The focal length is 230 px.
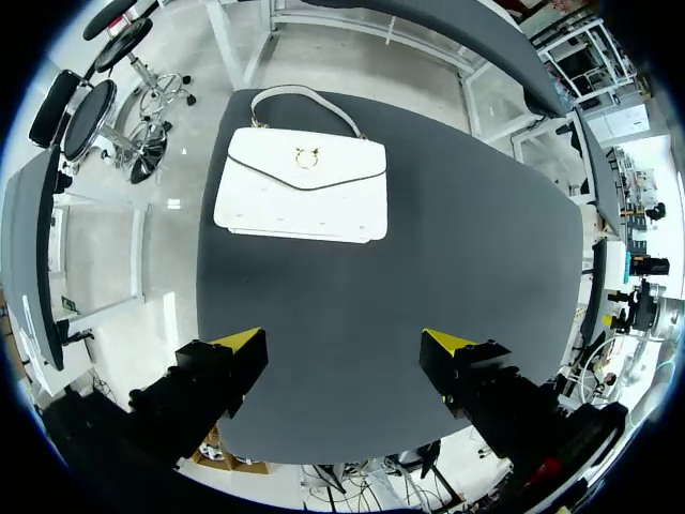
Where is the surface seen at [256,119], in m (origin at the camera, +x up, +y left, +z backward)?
(0.205, 0.130, -0.282)

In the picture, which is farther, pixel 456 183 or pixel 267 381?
pixel 456 183

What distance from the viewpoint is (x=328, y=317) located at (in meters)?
0.314

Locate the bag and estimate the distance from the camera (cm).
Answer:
(302, 187), 23.4 cm

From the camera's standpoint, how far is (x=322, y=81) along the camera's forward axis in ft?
3.481

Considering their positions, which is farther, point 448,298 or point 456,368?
point 448,298

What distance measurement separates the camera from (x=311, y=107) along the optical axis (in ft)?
0.988

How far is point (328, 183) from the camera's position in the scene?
0.787ft

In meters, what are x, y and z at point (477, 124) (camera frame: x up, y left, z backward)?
(0.939, -0.980, -1.222)

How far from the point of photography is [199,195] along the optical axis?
0.960 metres

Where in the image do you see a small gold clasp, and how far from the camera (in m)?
[306,159], 0.239 m

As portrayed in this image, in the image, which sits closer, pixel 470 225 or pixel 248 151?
pixel 248 151

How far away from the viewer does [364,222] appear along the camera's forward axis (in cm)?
25.8

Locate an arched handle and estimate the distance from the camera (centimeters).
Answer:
[320,101], 29.2 centimeters

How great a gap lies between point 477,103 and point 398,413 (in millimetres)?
2000

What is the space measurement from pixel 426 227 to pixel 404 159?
11.6 cm

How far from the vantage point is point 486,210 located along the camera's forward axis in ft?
1.211

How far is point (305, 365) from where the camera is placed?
12.18 inches

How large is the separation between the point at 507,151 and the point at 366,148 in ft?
6.188

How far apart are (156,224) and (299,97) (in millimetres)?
1113
